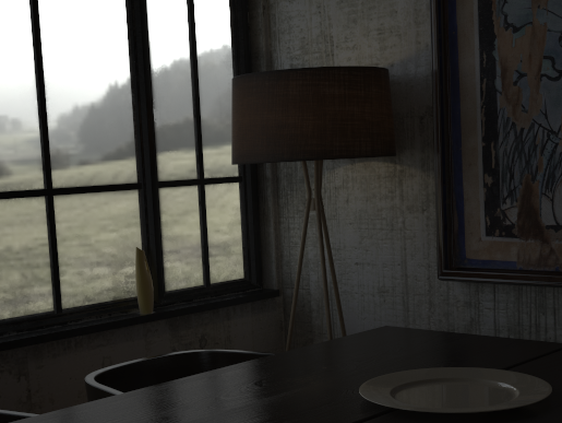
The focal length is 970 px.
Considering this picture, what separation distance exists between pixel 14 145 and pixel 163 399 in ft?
5.79

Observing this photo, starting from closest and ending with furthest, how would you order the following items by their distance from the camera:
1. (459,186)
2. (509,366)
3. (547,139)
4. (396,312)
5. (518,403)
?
(518,403) < (509,366) < (547,139) < (459,186) < (396,312)

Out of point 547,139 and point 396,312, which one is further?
point 396,312

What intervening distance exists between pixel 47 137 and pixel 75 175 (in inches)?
8.8

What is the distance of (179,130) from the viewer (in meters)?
4.83

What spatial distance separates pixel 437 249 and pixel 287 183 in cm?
106

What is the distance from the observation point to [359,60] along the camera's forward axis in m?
4.76

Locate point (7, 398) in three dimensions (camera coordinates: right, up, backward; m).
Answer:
(-1.15, -0.78, -3.98)

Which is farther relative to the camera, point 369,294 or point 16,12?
point 369,294

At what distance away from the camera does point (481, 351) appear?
3.29m

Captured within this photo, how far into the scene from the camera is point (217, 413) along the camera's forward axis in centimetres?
262

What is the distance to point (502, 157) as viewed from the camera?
4198mm

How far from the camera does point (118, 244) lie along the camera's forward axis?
4.55 meters

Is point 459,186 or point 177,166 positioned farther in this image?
point 177,166

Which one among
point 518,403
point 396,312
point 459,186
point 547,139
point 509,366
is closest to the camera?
point 518,403

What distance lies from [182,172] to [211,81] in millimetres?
505

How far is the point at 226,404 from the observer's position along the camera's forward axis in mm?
2709

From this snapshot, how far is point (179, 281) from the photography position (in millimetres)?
4824

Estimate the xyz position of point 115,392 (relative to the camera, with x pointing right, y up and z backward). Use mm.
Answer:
(-519, -566, -2979)

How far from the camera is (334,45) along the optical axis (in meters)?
4.86

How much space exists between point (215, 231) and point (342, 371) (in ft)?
6.70

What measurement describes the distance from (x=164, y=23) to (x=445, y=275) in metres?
1.82

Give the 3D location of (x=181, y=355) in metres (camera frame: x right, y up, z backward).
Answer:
(-0.37, -0.54, -3.58)
